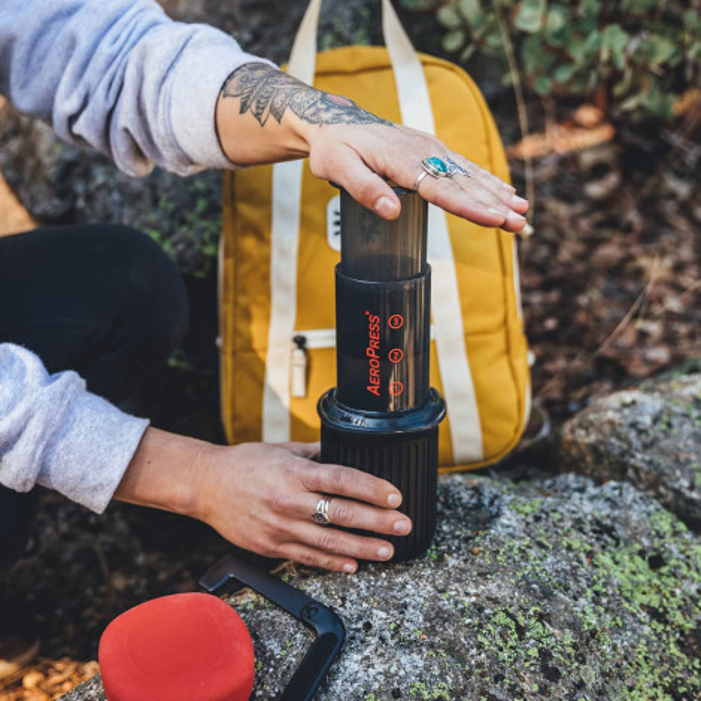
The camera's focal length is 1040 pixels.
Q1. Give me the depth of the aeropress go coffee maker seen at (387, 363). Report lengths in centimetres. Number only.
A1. 73.3

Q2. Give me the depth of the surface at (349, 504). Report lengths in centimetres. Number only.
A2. 76.3

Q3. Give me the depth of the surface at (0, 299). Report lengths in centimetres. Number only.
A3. 91.5

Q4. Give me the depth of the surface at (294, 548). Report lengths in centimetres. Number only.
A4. 78.6

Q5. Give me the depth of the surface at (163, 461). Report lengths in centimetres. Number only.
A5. 79.7

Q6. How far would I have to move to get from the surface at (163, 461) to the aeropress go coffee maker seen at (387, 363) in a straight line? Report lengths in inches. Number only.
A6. 7.7

